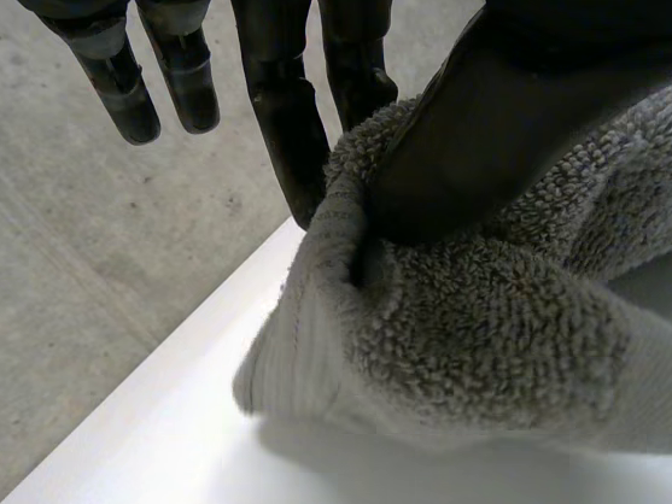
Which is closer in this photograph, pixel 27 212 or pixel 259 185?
pixel 27 212

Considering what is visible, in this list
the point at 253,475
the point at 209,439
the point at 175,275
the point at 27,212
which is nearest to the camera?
the point at 253,475

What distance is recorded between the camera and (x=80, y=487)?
413 millimetres

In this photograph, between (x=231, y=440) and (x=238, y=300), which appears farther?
(x=238, y=300)

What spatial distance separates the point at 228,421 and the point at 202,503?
0.068 m

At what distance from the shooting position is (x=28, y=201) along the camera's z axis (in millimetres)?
536

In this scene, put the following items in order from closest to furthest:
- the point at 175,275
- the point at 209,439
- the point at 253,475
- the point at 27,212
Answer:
1. the point at 253,475
2. the point at 209,439
3. the point at 27,212
4. the point at 175,275

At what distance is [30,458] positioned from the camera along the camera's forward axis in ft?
1.660

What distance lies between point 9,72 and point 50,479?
0.444 metres

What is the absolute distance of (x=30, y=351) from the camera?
51.9 cm

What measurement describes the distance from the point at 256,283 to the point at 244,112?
28.8 centimetres

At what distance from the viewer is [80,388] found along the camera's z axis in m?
0.544

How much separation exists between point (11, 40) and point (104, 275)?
0.286m

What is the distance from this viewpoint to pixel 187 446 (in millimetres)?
371

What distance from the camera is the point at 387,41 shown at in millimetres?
915

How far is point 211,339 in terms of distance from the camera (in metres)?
0.515

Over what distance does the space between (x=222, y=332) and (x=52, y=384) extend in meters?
0.207

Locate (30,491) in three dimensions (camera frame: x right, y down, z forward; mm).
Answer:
(-303, 238, 462)

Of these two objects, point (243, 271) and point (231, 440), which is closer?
point (231, 440)

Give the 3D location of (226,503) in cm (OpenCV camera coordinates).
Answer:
(-7.0, 16.0, 29.5)

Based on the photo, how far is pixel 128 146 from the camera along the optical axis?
2.003ft

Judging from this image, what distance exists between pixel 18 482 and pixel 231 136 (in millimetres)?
499

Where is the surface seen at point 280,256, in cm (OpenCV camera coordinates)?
(-7.1, 0.6, 60.5)
